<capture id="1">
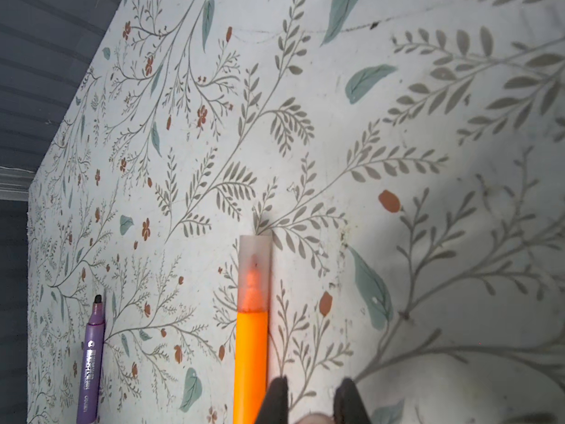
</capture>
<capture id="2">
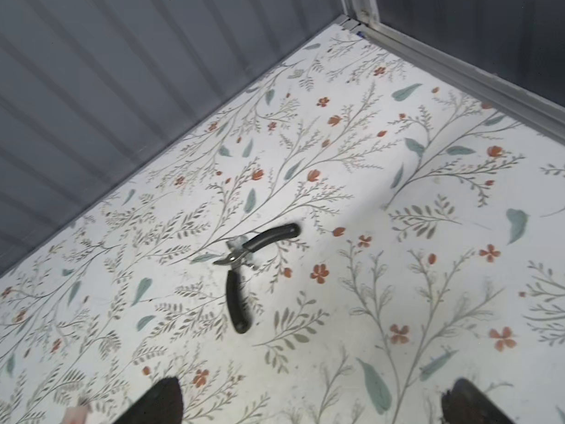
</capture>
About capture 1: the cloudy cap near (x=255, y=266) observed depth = 15.2 cm
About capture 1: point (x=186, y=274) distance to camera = 21.8 cm
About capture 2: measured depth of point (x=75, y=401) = 31.5 cm
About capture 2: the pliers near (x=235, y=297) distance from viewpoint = 27.8 cm
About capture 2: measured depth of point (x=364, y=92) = 35.5 cm
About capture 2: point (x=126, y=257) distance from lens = 39.9 cm
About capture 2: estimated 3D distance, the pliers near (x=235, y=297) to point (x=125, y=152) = 35.4 cm
